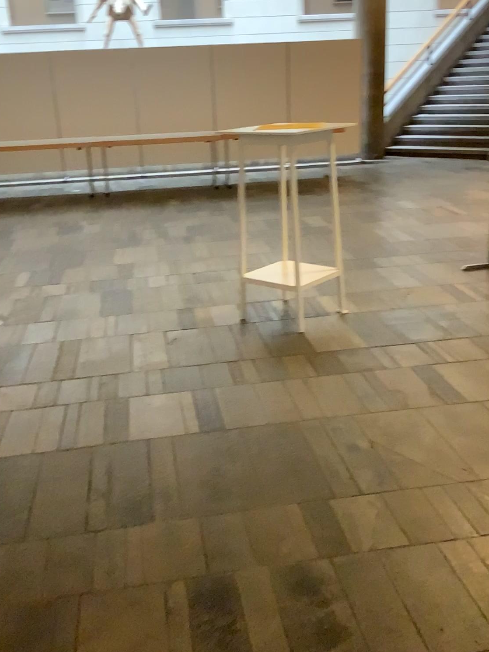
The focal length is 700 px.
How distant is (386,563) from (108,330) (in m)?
2.63

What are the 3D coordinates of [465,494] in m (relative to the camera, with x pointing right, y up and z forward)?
(0.80, -0.61, 2.55)

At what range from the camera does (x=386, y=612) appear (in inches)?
79.9

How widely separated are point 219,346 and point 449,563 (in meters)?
2.09

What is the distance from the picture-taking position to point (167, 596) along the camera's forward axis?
7.02 feet

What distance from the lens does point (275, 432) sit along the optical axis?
305 centimetres

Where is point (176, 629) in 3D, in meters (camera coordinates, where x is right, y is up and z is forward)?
(-0.19, -0.86, 2.01)

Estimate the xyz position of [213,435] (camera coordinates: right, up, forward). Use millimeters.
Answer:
(-136, -475, 3049)

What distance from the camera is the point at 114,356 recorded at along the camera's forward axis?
3.98 meters

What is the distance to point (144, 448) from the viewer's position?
2.97 metres

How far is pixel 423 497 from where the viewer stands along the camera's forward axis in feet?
8.33

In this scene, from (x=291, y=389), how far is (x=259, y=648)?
1631 mm

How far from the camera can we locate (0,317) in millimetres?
4706

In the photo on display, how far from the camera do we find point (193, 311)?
15.3 feet

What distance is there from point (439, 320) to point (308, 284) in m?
1.05

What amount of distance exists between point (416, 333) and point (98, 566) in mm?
2429

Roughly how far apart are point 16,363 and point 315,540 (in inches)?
88.9

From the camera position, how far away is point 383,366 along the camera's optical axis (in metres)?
3.66
